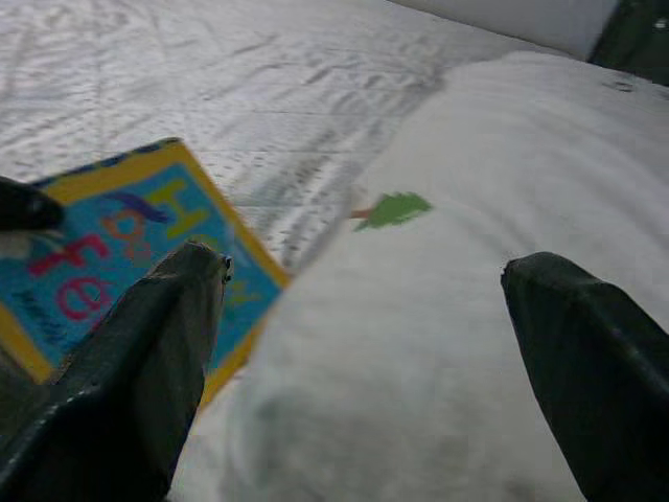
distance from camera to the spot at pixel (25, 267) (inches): 9.3
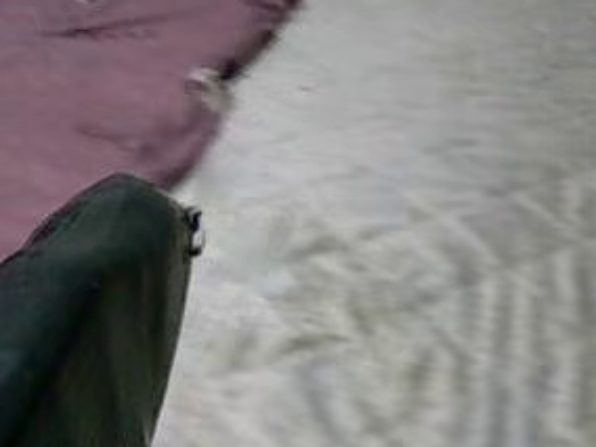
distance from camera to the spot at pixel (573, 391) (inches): 24.5
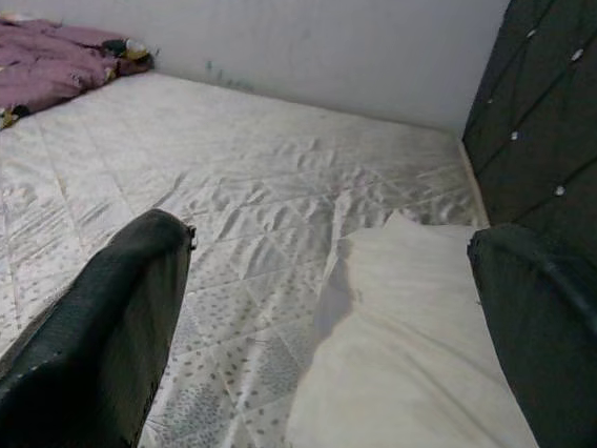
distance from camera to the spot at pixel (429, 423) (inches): 12.8
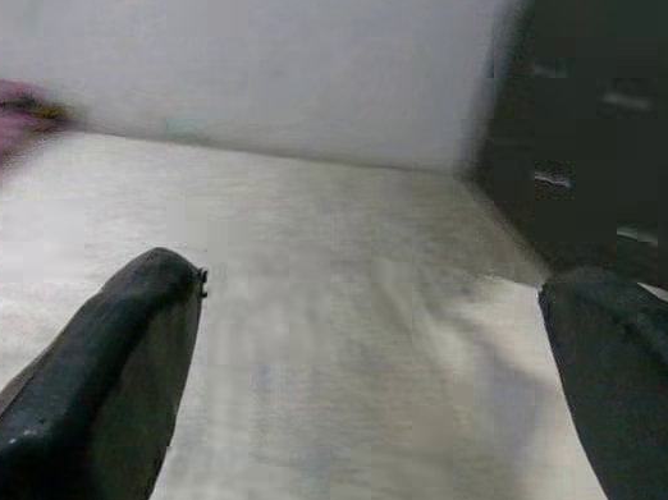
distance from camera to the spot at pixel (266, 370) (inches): 27.3
